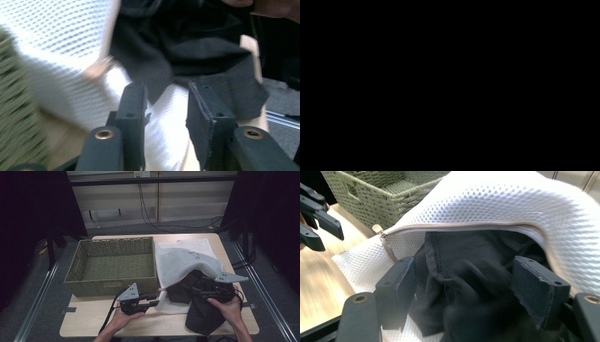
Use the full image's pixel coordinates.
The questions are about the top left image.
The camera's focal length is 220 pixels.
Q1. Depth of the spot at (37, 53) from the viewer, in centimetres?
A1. The depth is 15.8 cm.

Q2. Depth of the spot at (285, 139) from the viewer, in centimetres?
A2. The depth is 107.9 cm.

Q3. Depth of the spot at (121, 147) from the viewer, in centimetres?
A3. The depth is 6.4 cm.

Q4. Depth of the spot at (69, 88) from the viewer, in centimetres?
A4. The depth is 16.7 cm.

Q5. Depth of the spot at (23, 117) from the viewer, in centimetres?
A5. The depth is 13.7 cm.

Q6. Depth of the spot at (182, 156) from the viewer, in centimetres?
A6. The depth is 20.5 cm.

